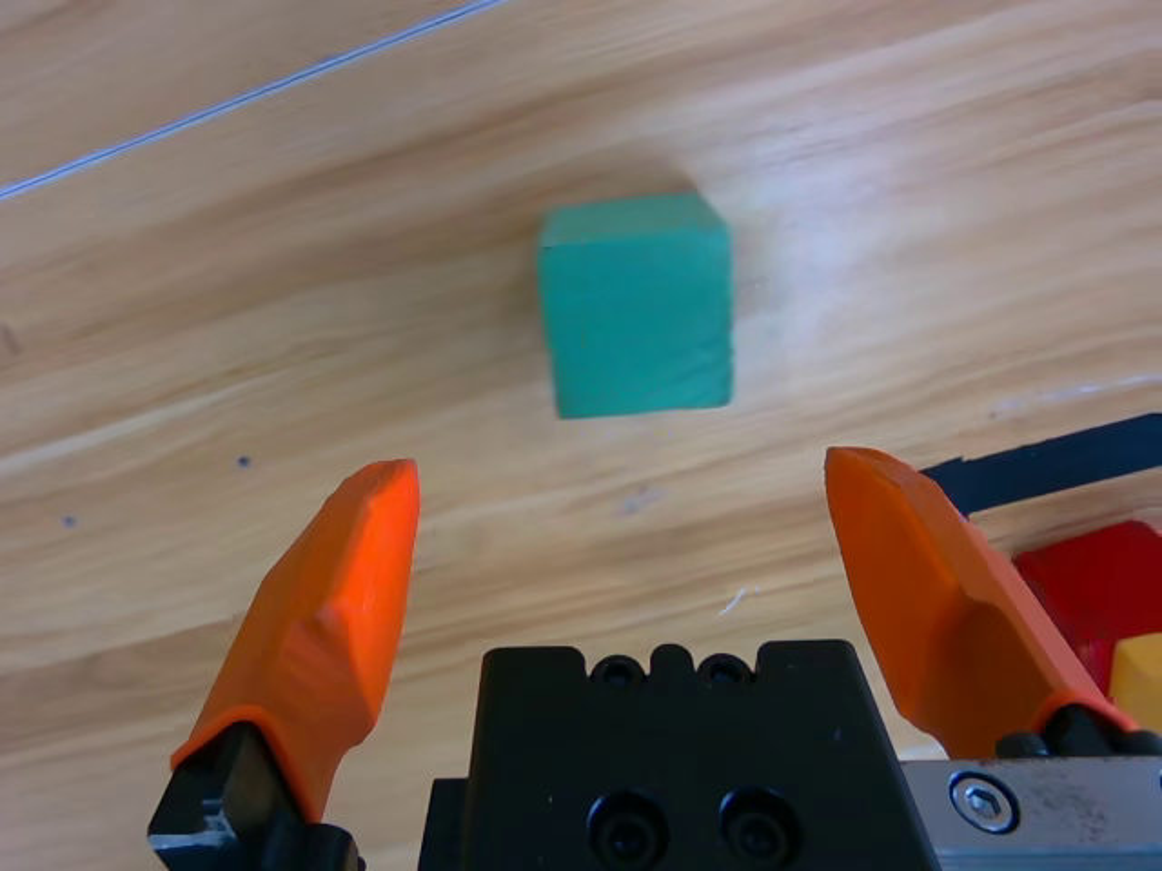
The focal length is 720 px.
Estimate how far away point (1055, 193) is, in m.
0.18
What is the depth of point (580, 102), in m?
0.17
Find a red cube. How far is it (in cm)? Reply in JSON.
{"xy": [1099, 577], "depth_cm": 21.1}
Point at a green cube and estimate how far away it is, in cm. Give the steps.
Position in the image: (636, 305)
Endpoints: (541, 313), (733, 296)
Apparent span = sqrt((733 - 541)^2 + (313 - 296)^2) = 193 px
Real span: about 4.0 cm
Distance from the camera = focal length * real span / apparent span = 720 * 4.0 / 193 = 14.9 cm
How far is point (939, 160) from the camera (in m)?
0.17
